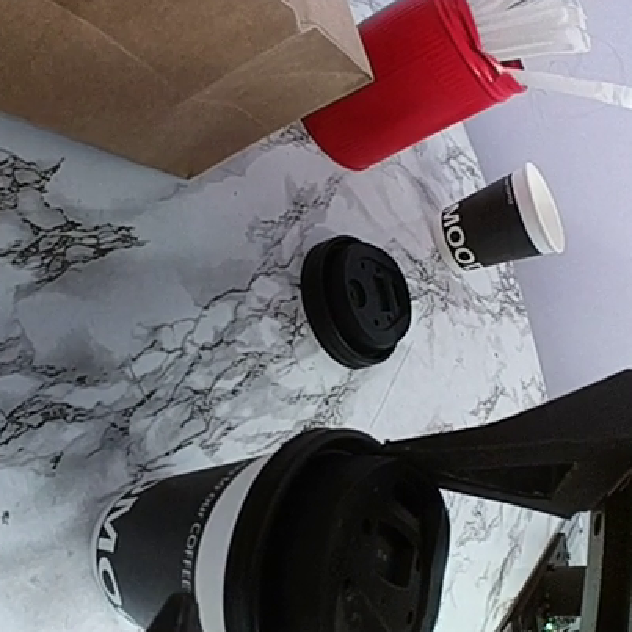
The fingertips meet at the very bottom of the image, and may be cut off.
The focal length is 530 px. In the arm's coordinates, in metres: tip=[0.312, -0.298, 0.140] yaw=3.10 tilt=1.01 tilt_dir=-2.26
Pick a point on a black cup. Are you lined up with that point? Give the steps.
Black cup: at (268, 535)
Spot straight below the gripper: (35, 549)
Offset right in the picture: about 0.018 m
Offset up in the picture: about 0.014 m
Picture right, in the arm's axes = (cos(yaw), sin(yaw)) = (cos(3.10), sin(3.10)) = (-0.999, 0.042)
Picture up, in the arm's axes = (-sin(yaw), cos(yaw)) = (-0.042, -0.999)
Move = offset right * picture right + offset up * picture up = 0.018 * (-0.999, 0.042) + 0.014 * (-0.042, -0.999) = (-0.019, -0.013) m
Target = tip + move = (0.312, -0.298) + (-0.019, -0.013) = (0.293, -0.311) m
Distance to move = sqrt((-0.019)^2 + (-0.013)^2) = 0.023 m
Lined up (within 0.02 m)? 0.023 >= 0.02, so no
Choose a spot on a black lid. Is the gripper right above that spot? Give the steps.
Black lid: at (355, 292)
Spot straight below the gripper: (35, 549)
Offset right in the picture: about 0.180 m
Offset up in the picture: about 0.149 m
Picture right, in the arm's axes = (cos(yaw), sin(yaw)) = (cos(3.10), sin(3.10)) = (-0.999, 0.042)
Picture up, in the arm's axes = (-sin(yaw), cos(yaw)) = (-0.042, -0.999)
Move = offset right * picture right + offset up * picture up = 0.180 * (-0.999, 0.042) + 0.149 * (-0.042, -0.999) = (-0.186, -0.141) m
Target = tip + move = (0.312, -0.298) + (-0.186, -0.141) = (0.126, -0.439) m
Distance to move = sqrt((-0.186)^2 + (-0.141)^2) = 0.233 m
Lined up (within 0.02 m)? 0.233 >= 0.02, so no
